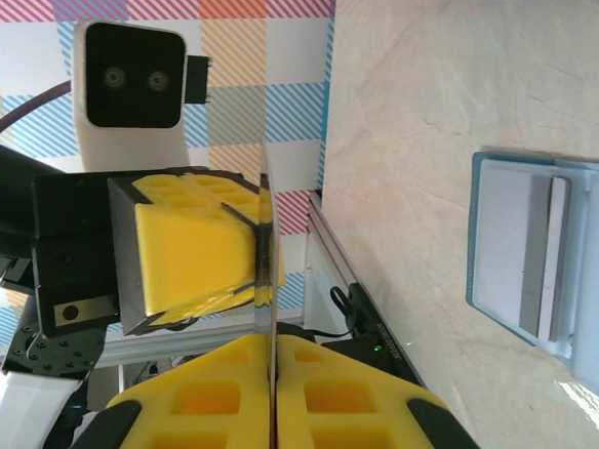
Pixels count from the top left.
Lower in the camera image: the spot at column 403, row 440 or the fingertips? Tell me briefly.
The spot at column 403, row 440 is lower in the camera image.
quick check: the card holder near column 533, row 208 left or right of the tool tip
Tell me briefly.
To center on the card holder near column 533, row 208, the arm must translate right.
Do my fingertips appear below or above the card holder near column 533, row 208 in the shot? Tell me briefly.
The fingertips appear below the card holder near column 533, row 208 in the shot.
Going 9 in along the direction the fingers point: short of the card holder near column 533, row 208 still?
no
